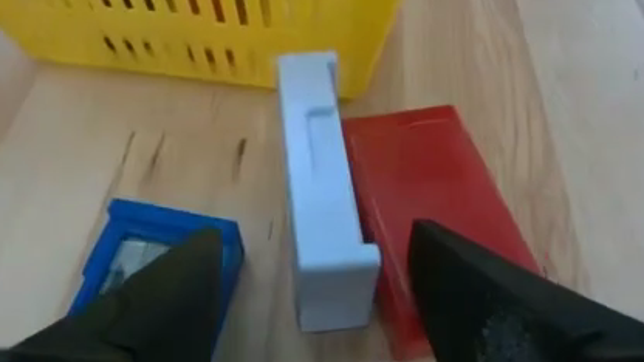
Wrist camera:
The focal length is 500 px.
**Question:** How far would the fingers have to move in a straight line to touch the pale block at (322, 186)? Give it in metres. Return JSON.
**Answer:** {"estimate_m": 0.013}

